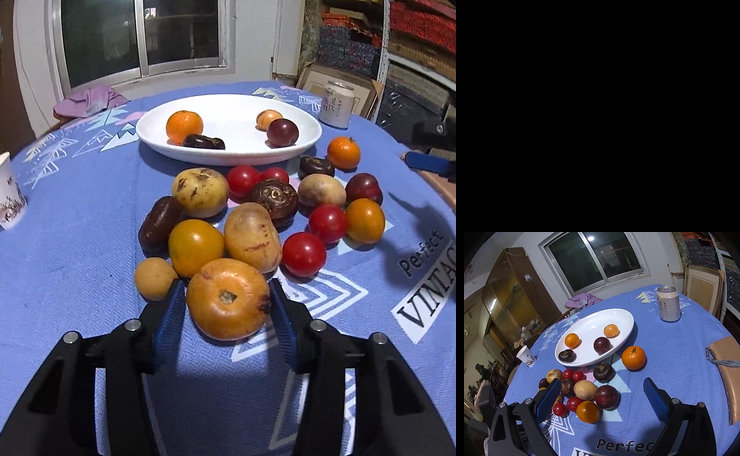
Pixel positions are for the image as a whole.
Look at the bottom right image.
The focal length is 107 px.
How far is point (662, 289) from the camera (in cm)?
20.9
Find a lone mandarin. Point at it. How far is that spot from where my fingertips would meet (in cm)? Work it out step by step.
Where the fingertips would meet: at (603, 378), depth ≈ 12.9 cm
Lone mandarin: at (634, 357), depth ≈ 17.7 cm
Forward = object depth − fingertip depth = 17.7 − 12.9 = 4.8 cm
Right of the fingertips ≈ 5.3 cm
Down from the fingertips ≈ -2.2 cm
Straight-line distance = √(forward² + right² + down²) = √(4.8² + 5.3² + (-2.2)²) = 7.5 cm
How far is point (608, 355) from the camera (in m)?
0.220
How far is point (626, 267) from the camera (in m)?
1.063
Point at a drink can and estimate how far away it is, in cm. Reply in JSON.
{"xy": [668, 306], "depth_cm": 21.2}
